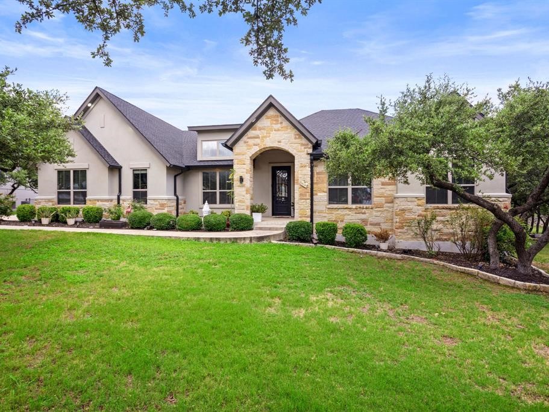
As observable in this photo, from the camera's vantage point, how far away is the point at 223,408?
2.83 m

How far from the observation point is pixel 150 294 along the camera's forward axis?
5.27 m

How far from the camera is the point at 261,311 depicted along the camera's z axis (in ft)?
15.9

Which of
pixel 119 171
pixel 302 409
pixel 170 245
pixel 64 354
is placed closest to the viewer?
pixel 302 409

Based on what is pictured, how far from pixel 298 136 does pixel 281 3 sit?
7765 millimetres

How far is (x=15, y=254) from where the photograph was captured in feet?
24.3

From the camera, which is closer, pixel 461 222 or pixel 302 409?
pixel 302 409

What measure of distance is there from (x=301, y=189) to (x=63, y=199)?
12.6 metres

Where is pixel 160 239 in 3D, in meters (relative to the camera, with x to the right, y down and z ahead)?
(-4.10, 1.19, 10.33)

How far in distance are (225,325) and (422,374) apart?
2.63 meters

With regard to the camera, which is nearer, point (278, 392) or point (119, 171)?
point (278, 392)

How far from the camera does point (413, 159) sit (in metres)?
6.89

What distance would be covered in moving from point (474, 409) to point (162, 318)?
13.3ft

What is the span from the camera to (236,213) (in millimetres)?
12928

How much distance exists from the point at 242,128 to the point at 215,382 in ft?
37.2

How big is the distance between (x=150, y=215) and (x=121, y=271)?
22.5 feet

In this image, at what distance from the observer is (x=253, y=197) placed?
571 inches

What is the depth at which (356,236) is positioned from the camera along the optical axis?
10785 mm

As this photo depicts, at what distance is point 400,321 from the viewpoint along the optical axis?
16.0ft

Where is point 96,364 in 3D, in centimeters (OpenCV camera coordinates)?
(-210, 186, 337)

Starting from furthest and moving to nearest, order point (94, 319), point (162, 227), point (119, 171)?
point (119, 171)
point (162, 227)
point (94, 319)

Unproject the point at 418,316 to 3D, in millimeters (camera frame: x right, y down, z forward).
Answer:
(2522, 1942, 5104)

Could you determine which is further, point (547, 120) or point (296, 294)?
point (547, 120)
